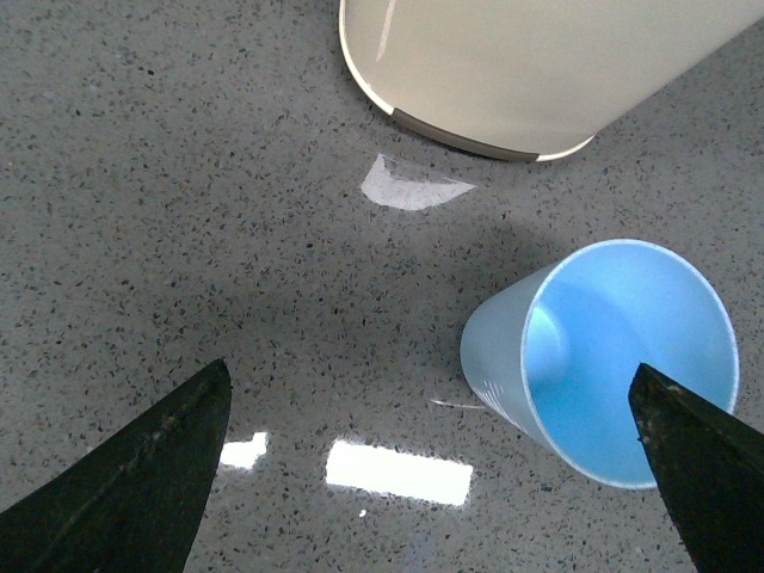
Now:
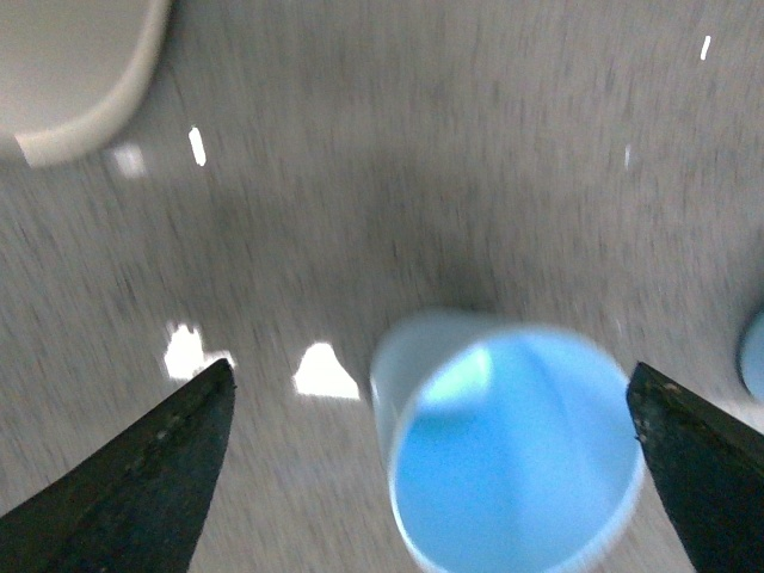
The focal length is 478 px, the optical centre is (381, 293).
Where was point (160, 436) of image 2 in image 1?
on the gripper
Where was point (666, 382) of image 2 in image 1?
on the gripper
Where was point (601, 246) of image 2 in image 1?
out of view
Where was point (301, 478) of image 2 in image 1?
hidden
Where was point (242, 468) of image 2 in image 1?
hidden
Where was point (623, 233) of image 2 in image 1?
out of view
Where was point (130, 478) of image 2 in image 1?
on the gripper
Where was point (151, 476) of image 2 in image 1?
on the gripper
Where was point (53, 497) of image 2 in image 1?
on the gripper
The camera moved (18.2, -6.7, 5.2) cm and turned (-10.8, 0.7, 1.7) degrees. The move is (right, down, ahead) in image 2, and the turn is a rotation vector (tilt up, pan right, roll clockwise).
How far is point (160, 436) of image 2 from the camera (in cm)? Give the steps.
Same point in image 1: it moves with the camera, so can't triangulate
Depth ~ 7.5 cm
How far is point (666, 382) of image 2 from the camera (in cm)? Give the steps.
Same point in image 1: it moves with the camera, so can't triangulate
Depth ~ 9.2 cm
